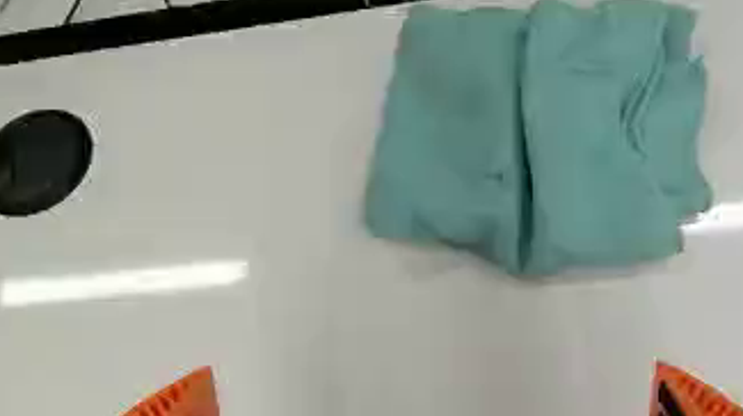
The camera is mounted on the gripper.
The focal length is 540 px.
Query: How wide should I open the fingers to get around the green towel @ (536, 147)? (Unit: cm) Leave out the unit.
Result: 21.4
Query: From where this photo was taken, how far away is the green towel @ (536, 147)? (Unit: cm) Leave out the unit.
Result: 34.6
